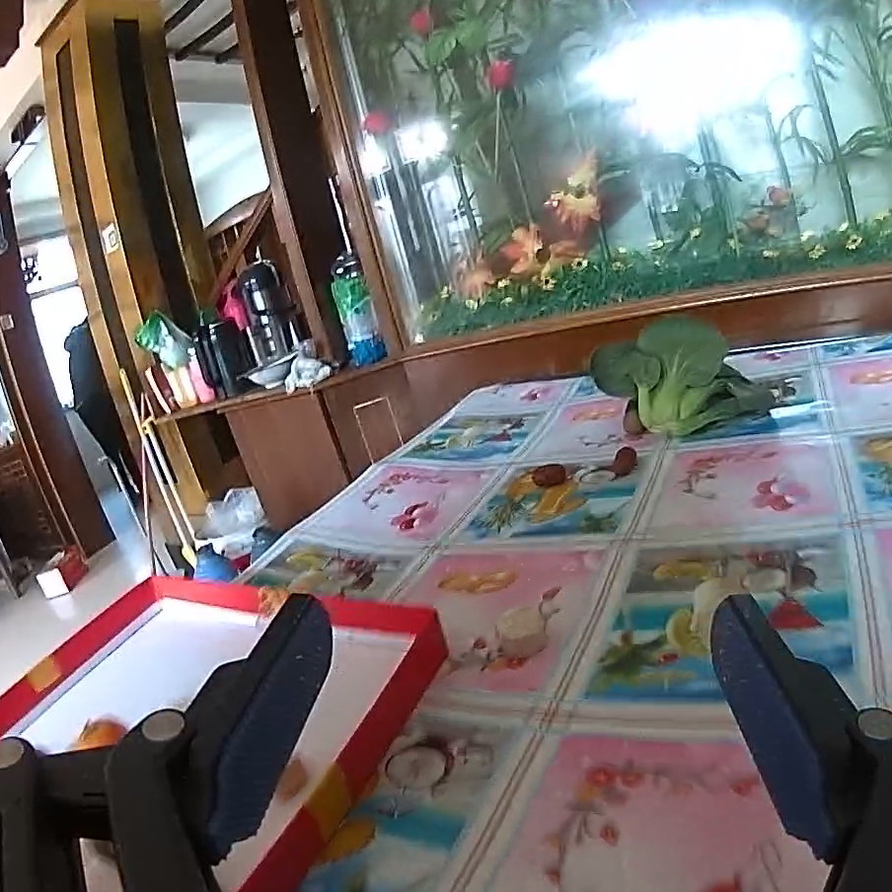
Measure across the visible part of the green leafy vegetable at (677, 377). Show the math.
Actual size ≈ 10.2 cm
Edges: (651, 324), (704, 430)
Size in the image = √((704 − 651)² + (430 − 324)²) = 119 px
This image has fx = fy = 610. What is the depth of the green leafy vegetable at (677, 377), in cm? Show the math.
Depth = focal length × actual size ÷ size in the image = 610 × 10.2 ÷ 119 = 52.3 cm
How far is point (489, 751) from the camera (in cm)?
23.5
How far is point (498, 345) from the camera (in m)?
1.471
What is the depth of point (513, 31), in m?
1.241
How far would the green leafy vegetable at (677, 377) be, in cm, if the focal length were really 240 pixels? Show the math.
Depth = focal length × actual size ÷ size in the image = 240 × 10.2 ÷ 119 = 20.6 cm
